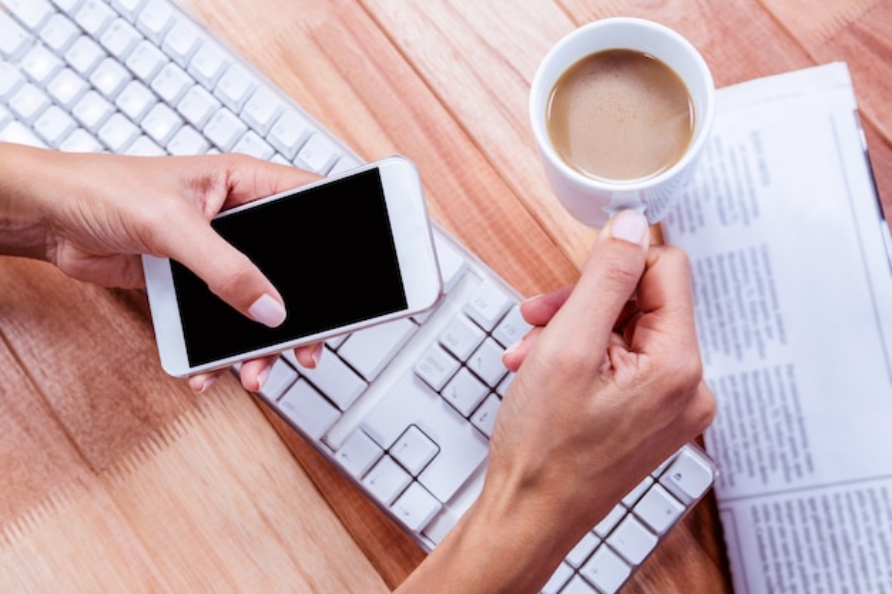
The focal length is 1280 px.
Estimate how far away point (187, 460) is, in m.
0.688
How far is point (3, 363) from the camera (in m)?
0.702
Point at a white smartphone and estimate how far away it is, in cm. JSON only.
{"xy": [308, 265], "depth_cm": 62.5}
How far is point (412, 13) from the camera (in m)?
0.701
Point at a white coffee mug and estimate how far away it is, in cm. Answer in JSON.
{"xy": [620, 191], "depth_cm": 54.3}
